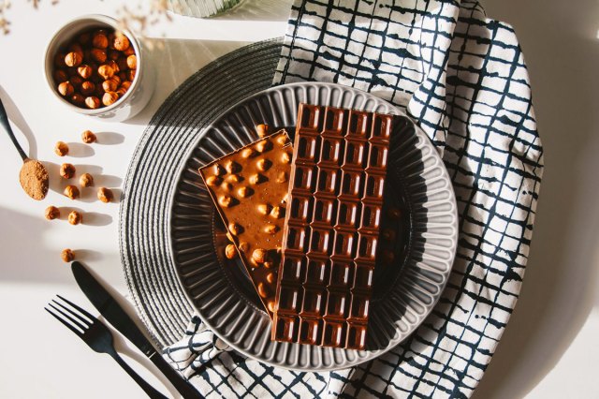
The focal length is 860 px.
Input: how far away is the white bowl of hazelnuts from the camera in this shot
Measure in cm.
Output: 68.0
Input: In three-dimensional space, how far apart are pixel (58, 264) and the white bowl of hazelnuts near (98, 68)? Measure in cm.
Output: 16.8
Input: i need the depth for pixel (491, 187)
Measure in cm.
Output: 67.5
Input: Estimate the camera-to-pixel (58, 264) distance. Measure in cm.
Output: 71.8
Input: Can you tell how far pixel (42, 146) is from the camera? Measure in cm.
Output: 71.9
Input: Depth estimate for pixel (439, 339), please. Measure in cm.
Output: 68.0
